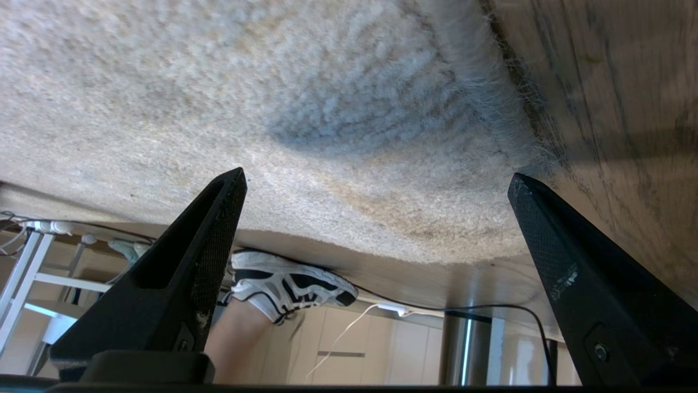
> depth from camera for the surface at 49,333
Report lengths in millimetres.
1370 mm or so.
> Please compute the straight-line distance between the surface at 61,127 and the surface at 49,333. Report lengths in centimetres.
About 163.5 cm, straight-line.
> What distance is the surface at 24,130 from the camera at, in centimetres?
Roughly 22.0 cm from the viewpoint.
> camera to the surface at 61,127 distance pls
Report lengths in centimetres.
It's 20.3 cm away.
